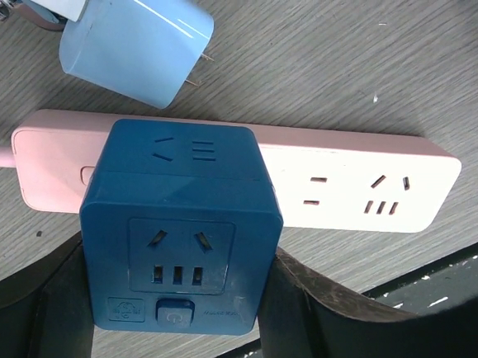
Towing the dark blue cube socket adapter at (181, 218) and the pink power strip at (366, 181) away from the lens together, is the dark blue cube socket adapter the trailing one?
yes
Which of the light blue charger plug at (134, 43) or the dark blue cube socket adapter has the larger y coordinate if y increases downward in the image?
the dark blue cube socket adapter
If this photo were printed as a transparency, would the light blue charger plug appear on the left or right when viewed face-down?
right
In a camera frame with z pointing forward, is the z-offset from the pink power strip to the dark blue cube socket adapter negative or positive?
negative
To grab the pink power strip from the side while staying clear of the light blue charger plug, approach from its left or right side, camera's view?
right
